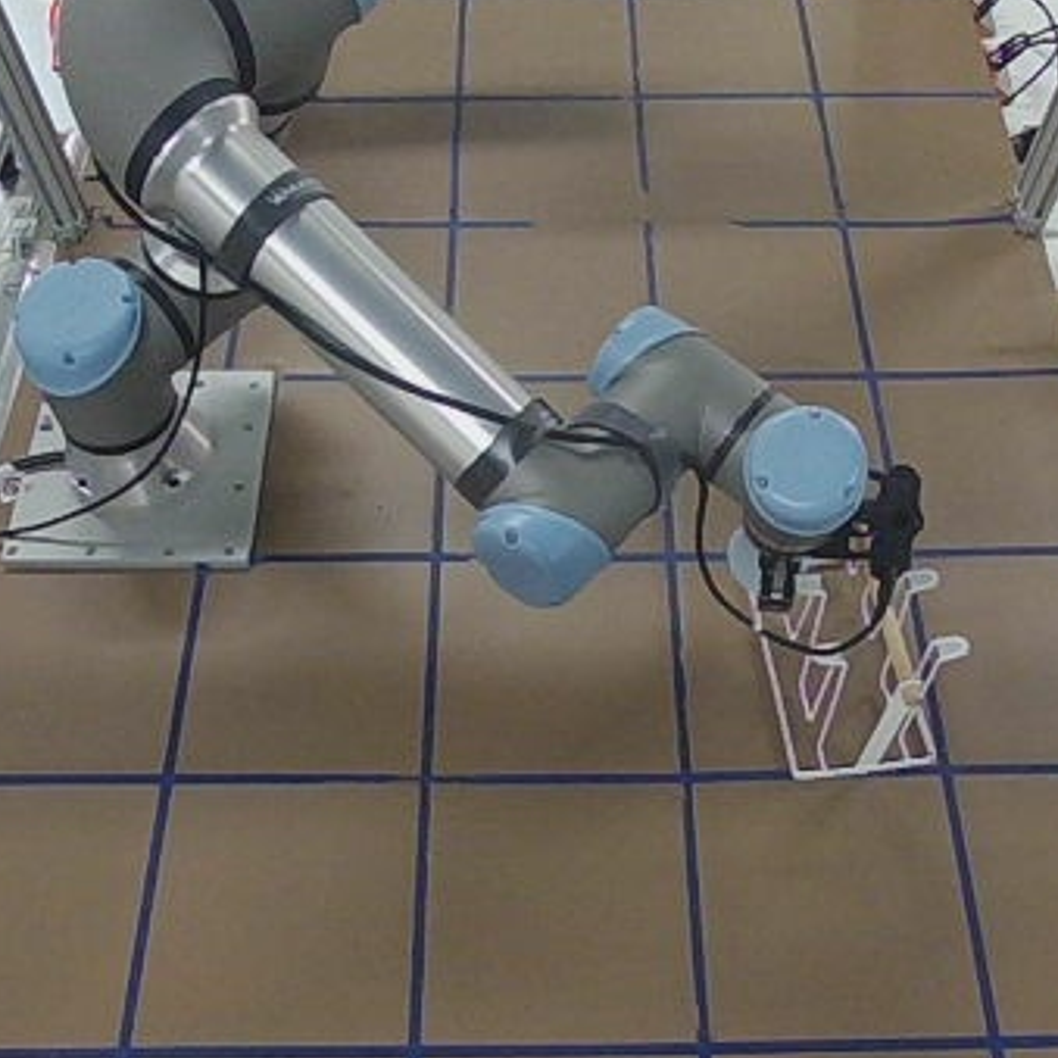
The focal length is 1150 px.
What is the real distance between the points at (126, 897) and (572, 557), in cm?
57.7
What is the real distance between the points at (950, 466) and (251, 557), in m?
0.742
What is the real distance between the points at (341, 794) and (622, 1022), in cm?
32.1
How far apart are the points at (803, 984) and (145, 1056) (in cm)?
54.8
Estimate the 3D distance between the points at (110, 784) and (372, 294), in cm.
59.4
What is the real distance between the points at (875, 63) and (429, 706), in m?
1.116
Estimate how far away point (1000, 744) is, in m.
1.072
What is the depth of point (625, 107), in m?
1.530
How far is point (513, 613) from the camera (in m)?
1.146
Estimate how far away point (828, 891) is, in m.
1.006
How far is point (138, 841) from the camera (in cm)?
103.7
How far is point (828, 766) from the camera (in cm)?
106.1
